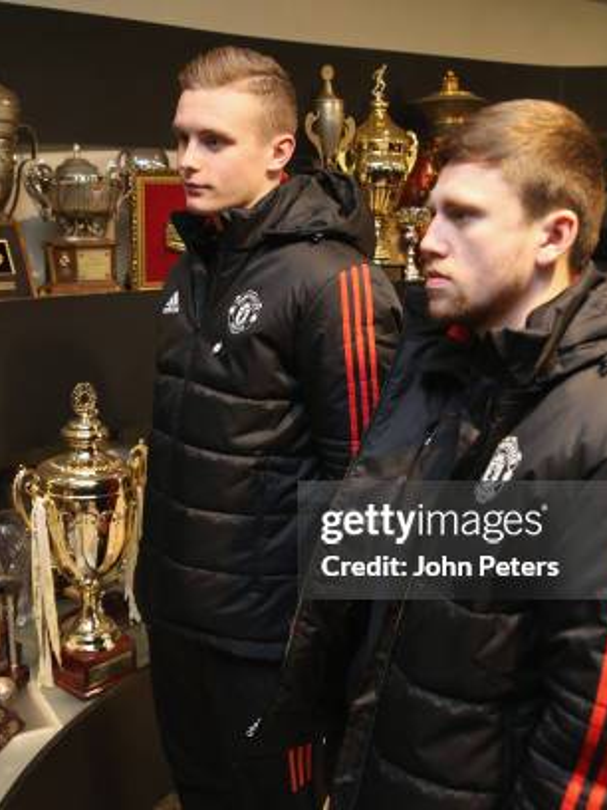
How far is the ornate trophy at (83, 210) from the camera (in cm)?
215.6
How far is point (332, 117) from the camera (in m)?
2.84
